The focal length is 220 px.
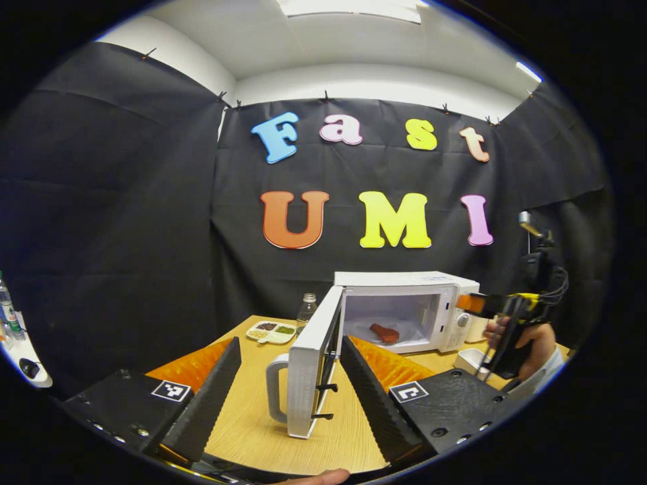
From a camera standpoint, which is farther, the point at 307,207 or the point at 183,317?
the point at 307,207

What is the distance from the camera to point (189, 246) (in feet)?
2.515

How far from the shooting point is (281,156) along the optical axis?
3.264ft

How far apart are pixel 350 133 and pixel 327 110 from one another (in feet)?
0.782

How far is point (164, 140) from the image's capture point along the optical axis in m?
0.617

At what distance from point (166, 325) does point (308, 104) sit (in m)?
1.474

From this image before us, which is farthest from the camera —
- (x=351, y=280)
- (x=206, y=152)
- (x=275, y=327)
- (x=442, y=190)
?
(x=442, y=190)

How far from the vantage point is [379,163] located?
0.994m

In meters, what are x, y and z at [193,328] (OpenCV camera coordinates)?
(-0.543, 0.420, 0.725)

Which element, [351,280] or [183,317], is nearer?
[351,280]

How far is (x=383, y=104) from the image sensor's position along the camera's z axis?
1010mm

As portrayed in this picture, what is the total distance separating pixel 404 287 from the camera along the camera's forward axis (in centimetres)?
47.6

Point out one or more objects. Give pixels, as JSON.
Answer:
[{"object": "door", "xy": [311, 364]}]

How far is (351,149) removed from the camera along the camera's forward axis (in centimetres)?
99.9

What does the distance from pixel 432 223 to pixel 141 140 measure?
134.2 cm

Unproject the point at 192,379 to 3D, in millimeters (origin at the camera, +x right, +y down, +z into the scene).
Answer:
(-61, 77, 70)

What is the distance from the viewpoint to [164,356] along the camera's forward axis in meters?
0.564

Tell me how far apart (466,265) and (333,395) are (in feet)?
2.965
